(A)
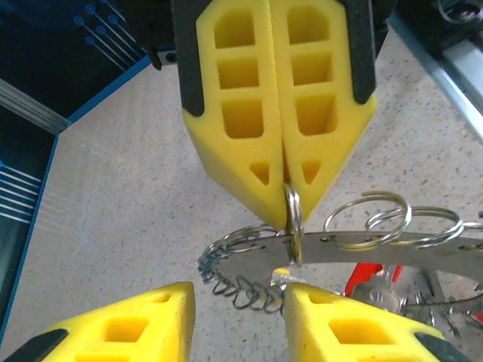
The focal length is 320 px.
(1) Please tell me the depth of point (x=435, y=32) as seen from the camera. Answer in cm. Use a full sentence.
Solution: The depth at point (x=435, y=32) is 30.2 cm.
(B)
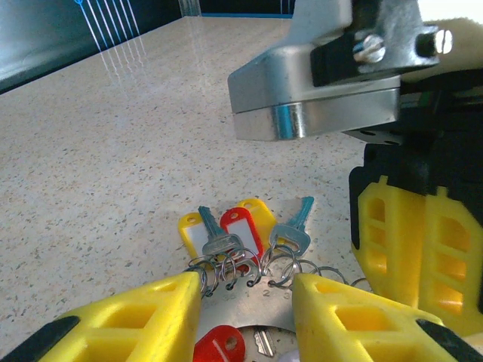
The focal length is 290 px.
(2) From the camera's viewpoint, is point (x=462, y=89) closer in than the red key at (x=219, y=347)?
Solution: Yes.
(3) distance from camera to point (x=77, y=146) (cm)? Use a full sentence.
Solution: Point (x=77, y=146) lies at roughly 30.3 cm from the camera.
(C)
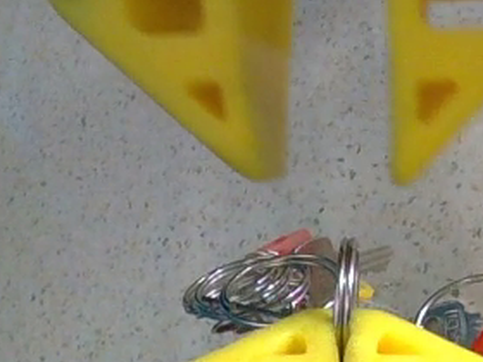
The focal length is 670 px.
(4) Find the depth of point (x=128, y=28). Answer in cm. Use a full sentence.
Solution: By my estimate, point (x=128, y=28) is 8.8 cm from the camera.
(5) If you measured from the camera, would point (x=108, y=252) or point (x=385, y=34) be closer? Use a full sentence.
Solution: Comparing point (x=108, y=252) and point (x=385, y=34), the smaller distance from the camera belongs to point (x=385, y=34).
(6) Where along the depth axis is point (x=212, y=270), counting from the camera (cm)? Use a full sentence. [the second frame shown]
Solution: Point (x=212, y=270) is at a depth of 16.8 cm.
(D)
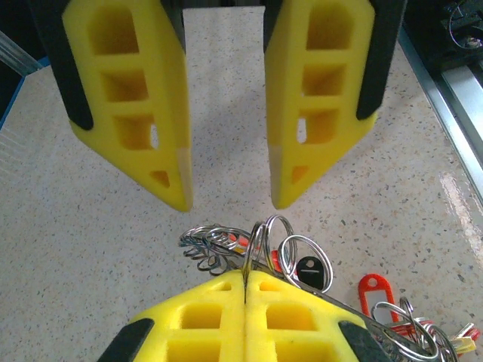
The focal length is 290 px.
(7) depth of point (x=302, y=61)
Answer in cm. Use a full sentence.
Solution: The picture puts point (x=302, y=61) at a depth of 6.8 cm.
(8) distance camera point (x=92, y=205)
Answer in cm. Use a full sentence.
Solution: Point (x=92, y=205) sits 37.5 cm from the camera.
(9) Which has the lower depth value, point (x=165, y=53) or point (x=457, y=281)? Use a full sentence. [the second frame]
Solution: Of the two, point (x=165, y=53) and point (x=457, y=281), the one nearest the camera is point (x=457, y=281).
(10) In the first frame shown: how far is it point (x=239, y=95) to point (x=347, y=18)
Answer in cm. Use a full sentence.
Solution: Point (x=239, y=95) and point (x=347, y=18) sit about 3.3 cm from each other.
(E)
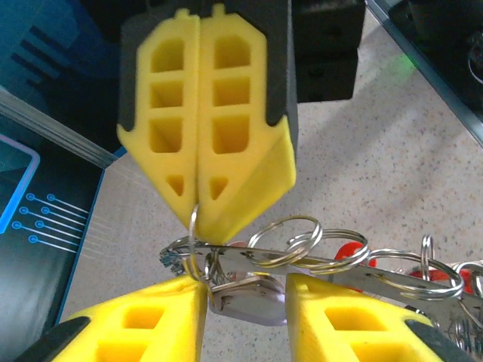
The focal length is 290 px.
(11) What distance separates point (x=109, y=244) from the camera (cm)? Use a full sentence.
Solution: From the lens, point (x=109, y=244) is about 57.6 cm away.
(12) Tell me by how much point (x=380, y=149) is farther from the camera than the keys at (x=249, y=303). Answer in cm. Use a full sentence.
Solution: The front-to-back separation from the keys at (x=249, y=303) back to point (x=380, y=149) is 19.8 cm.
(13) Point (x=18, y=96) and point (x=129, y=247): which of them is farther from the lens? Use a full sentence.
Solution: In this photo, of point (x=18, y=96) and point (x=129, y=247), the more distant one is point (x=18, y=96).
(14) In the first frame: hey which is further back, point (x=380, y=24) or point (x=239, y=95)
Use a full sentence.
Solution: Looking at point (x=380, y=24) and point (x=239, y=95), the one further back is point (x=380, y=24).
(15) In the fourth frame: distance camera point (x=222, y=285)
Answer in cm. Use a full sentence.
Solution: Point (x=222, y=285) appears at a camera distance of 8.0 cm.
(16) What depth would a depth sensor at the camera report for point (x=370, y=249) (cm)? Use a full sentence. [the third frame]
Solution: The z-distance from the camera to point (x=370, y=249) is 28.1 cm.
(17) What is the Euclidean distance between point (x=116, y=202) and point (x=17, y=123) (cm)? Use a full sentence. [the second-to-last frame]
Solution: distance from point (x=116, y=202) to point (x=17, y=123) is roughly 38.2 cm
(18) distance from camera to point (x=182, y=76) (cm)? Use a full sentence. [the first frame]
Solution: Along the camera's viewing axis, point (x=182, y=76) is 8.1 cm out.
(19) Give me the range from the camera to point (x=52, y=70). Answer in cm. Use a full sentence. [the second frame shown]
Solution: Point (x=52, y=70) sits 54.1 cm from the camera.
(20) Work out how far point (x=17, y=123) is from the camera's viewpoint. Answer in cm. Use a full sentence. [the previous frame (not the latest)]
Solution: In camera coordinates, point (x=17, y=123) has a depth of 57.2 cm.
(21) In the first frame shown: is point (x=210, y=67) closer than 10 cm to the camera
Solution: Yes.
